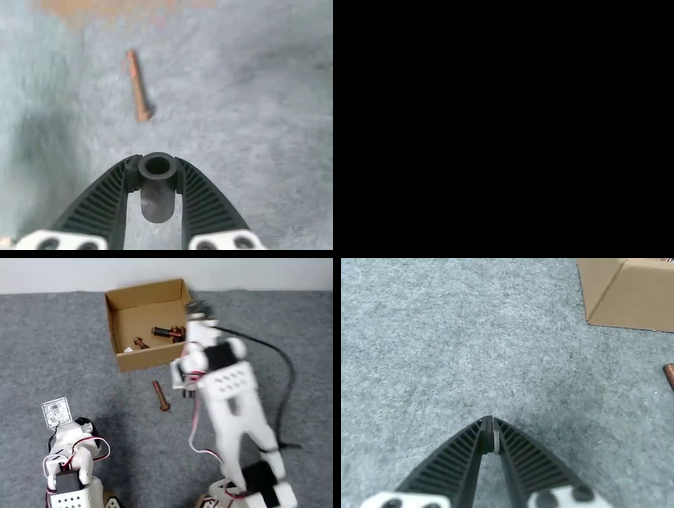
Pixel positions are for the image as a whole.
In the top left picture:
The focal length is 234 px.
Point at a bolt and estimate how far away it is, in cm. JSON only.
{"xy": [137, 86], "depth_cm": 25.6}
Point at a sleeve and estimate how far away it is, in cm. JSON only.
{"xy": [157, 190], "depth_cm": 11.7}
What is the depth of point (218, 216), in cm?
8.8
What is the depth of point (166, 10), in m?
0.25
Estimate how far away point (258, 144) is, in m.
0.26
